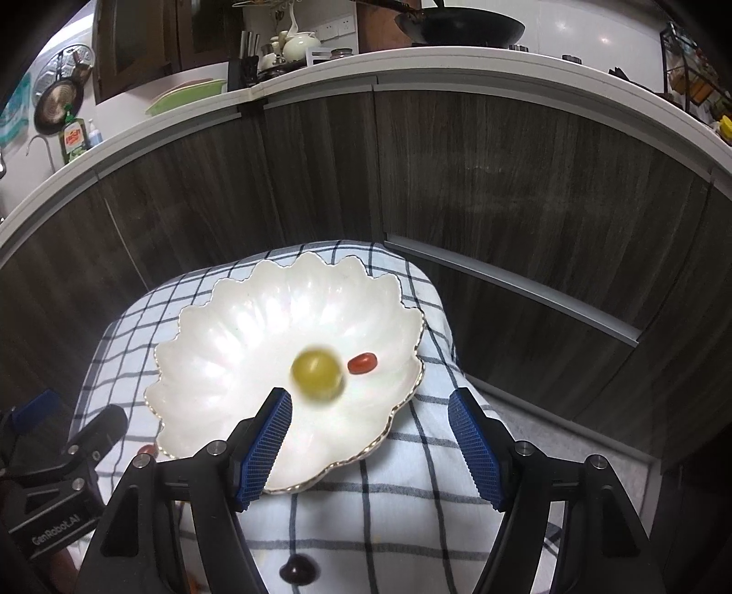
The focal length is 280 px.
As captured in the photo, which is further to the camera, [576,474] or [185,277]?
[185,277]

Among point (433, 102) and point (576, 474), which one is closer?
point (576, 474)

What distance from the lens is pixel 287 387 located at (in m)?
0.276

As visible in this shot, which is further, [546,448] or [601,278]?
[546,448]

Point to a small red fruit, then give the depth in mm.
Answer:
(362, 363), 274 mm

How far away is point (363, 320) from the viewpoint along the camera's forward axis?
0.313m

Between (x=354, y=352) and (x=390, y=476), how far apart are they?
13.7cm

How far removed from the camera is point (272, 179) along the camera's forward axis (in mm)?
701

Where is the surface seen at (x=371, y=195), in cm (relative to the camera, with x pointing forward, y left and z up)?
(55.2, -0.3, 24.9)

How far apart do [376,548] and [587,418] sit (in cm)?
66.0

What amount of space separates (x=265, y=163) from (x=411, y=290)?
603mm

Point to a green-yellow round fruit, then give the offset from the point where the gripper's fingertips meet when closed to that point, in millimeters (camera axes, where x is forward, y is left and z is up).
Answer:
(317, 371), offset (113, 47, -14)

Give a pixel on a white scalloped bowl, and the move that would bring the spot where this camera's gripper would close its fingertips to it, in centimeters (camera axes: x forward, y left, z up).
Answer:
(238,365), offset (17.7, 15.8, -2.4)

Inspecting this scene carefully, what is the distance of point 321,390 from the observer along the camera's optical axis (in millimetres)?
247

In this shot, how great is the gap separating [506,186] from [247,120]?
2.121 feet

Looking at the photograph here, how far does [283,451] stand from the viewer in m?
0.224

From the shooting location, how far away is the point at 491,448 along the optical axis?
74 millimetres

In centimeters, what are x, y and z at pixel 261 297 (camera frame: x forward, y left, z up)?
(34.6, 14.1, 2.3)

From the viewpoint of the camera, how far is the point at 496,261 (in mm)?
477

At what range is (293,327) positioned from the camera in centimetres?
34.0
